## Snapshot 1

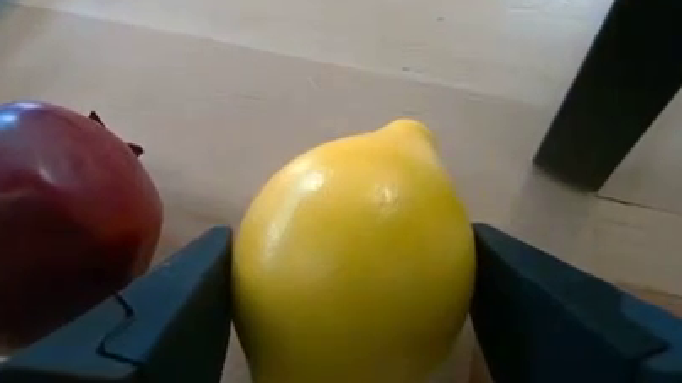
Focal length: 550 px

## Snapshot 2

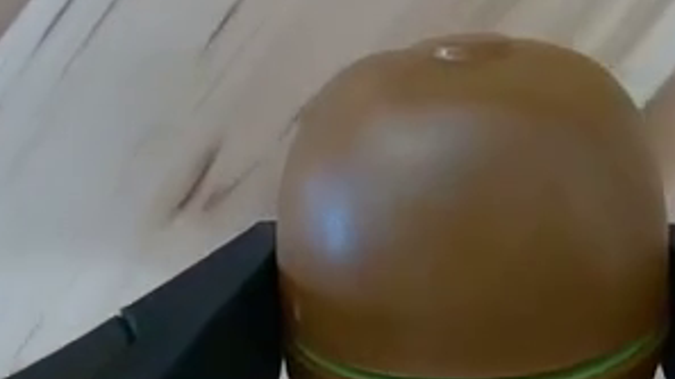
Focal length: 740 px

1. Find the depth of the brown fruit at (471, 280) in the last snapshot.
7.8 cm
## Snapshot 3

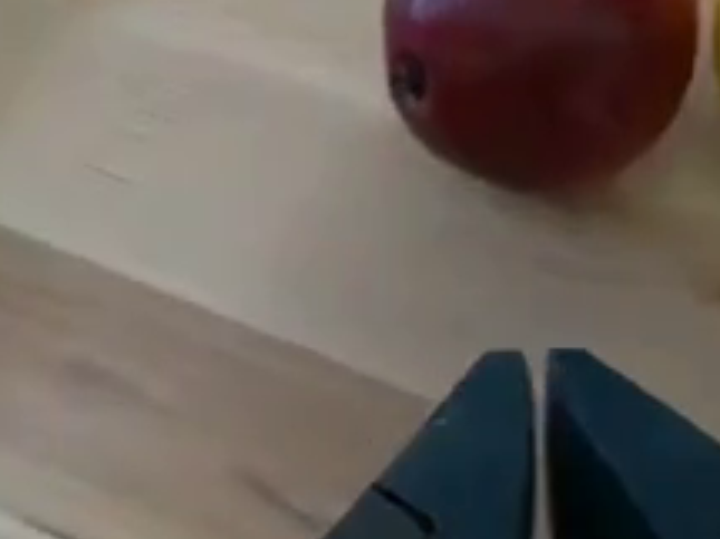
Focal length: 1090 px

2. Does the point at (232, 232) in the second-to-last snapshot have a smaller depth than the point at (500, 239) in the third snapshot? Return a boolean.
true
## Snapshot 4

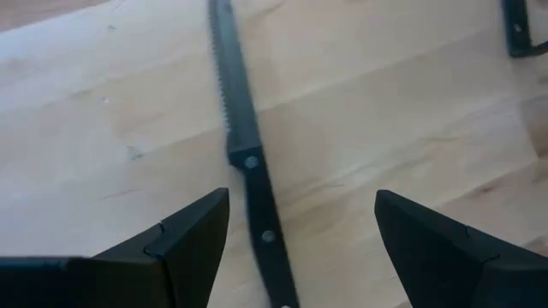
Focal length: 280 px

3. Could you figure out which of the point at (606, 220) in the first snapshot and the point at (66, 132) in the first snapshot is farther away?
the point at (606, 220) in the first snapshot
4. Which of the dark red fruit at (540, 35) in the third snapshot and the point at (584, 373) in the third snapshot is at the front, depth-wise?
the point at (584, 373) in the third snapshot
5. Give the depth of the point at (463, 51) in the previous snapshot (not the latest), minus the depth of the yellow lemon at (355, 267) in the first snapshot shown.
6.8 cm
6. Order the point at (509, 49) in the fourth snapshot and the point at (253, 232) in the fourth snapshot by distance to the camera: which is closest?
the point at (253, 232) in the fourth snapshot
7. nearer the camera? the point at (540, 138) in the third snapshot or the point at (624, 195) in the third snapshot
the point at (540, 138) in the third snapshot
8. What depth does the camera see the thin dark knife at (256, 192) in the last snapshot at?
15.0 cm
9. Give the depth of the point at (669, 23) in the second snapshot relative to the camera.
12.0 cm
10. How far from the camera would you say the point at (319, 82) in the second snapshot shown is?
11.9 cm
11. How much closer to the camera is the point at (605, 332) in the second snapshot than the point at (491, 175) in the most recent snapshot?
9.8 cm
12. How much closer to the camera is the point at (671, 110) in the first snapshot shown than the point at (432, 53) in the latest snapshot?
3.8 cm
